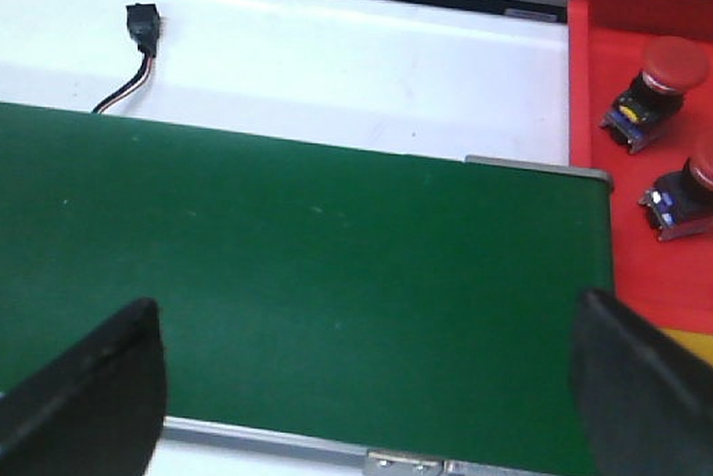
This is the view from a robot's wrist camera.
1. Fingertips to the glossy red tray @ 666,284, what's the distance?
12.9 inches
2. How far should I advance the hand so its fingertips are level with the smooth green belt @ 276,275?
7.2 inches
3. gripper has to go right for the smooth green belt @ 276,275?
no
